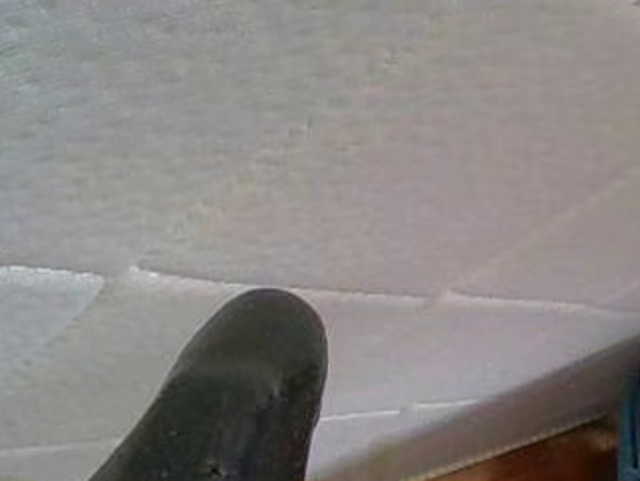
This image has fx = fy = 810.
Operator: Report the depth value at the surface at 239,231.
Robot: 194 millimetres.
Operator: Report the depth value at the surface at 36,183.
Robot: 157 millimetres.
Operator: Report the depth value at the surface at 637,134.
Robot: 208 millimetres.
